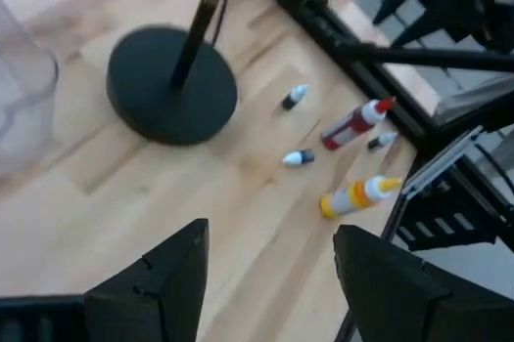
Q1. How long is it, the bottle near (366, 115)?
A1. 11.2 cm

Q2. How wide is the bottle near (366, 115) where the fingers would close on it?
A2. 3.1 cm

